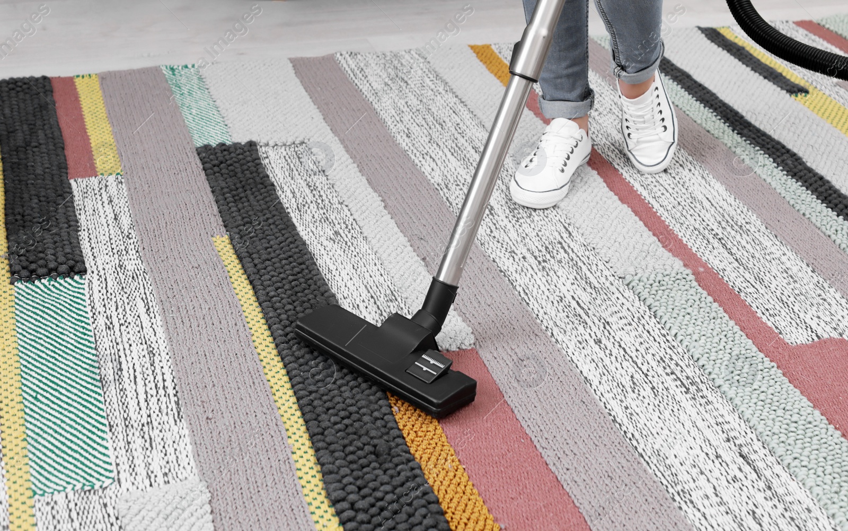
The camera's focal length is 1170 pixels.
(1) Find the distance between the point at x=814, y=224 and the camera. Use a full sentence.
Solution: The range from the camera to the point at x=814, y=224 is 6.7 ft.
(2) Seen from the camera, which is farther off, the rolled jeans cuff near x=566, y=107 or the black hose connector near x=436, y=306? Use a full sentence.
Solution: Of the rolled jeans cuff near x=566, y=107 and the black hose connector near x=436, y=306, the one sitting further away is the rolled jeans cuff.
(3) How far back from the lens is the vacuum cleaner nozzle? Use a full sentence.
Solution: In this image, the depth of the vacuum cleaner nozzle is roughly 5.4 ft.
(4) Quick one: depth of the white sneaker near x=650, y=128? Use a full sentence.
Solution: The white sneaker near x=650, y=128 is at a depth of 7.2 ft.
